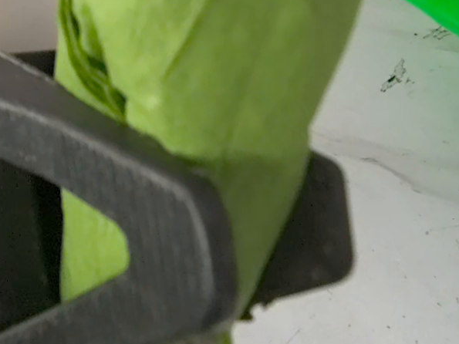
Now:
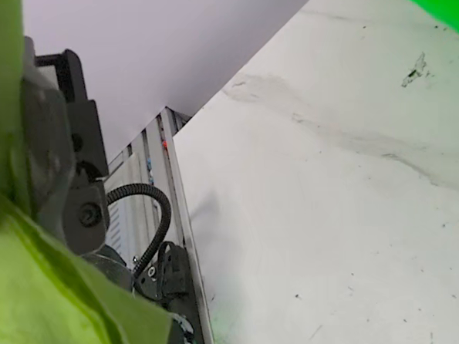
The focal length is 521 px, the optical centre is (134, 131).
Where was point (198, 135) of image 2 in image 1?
hidden
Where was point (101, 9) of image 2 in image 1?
out of view
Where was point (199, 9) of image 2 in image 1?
out of view
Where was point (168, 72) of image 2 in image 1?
hidden
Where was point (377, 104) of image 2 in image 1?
[355, 107]
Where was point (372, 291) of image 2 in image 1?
[353, 296]
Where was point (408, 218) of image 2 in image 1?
[390, 224]
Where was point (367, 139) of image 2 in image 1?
[345, 142]
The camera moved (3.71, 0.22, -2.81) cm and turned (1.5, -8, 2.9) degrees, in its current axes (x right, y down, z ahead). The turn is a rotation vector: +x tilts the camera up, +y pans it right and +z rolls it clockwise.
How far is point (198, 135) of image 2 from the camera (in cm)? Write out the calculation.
Same point in image 1: hidden, so can't triangulate
Depth ≈ 59.5 cm
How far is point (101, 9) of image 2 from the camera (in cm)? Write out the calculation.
Same point in image 1: out of view, so can't triangulate
Depth ≈ 60.2 cm
